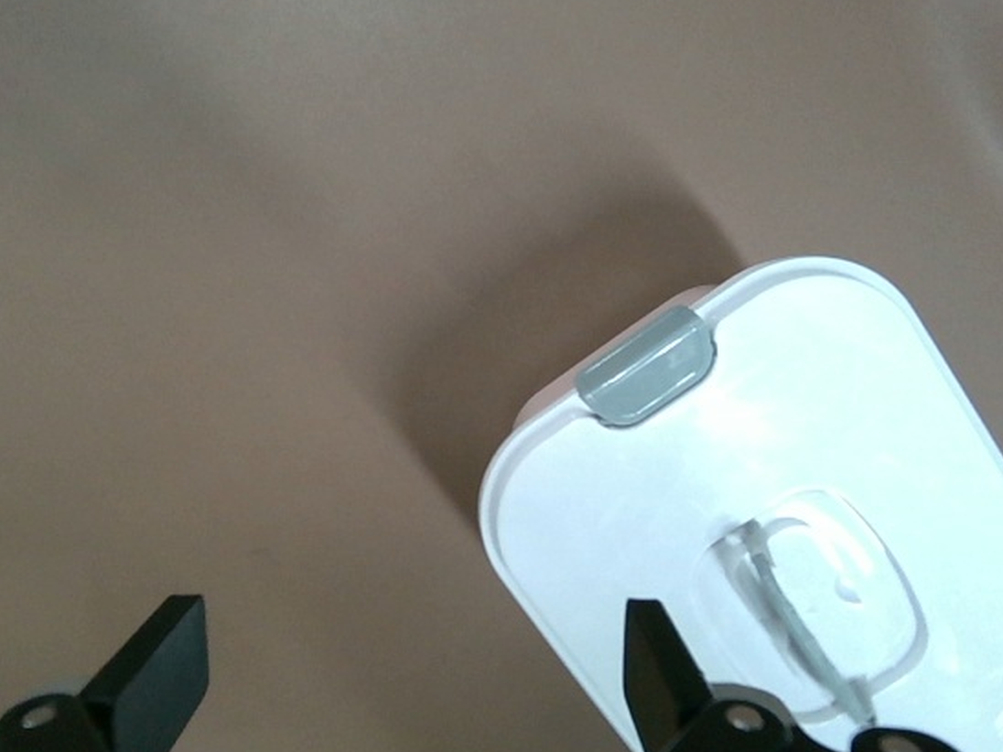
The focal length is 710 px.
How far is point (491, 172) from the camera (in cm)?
46.3
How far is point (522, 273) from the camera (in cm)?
47.6
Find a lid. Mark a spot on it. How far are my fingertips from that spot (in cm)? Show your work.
Where the fingertips would meet: pixel (415, 636), depth ≈ 16.4 cm
Lid: pixel (773, 465), depth ≈ 34.5 cm
Ahead = object depth − fingertip depth = 34.5 − 16.4 = 18.1 cm
Right of the fingertips ≈ 16.4 cm
Down from the fingertips ≈ -1.5 cm
Distance = √(ahead² + right² + down²) = √(18.1² + 16.4² + (-1.5)²) = 24.5 cm
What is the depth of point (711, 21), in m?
0.44
